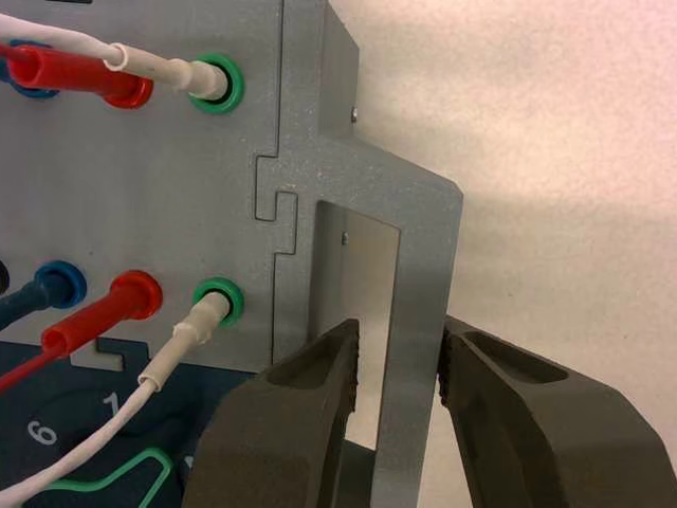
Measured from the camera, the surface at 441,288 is 115 mm away.
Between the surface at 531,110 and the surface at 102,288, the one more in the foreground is the surface at 102,288.
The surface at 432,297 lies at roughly 116 mm from the camera.
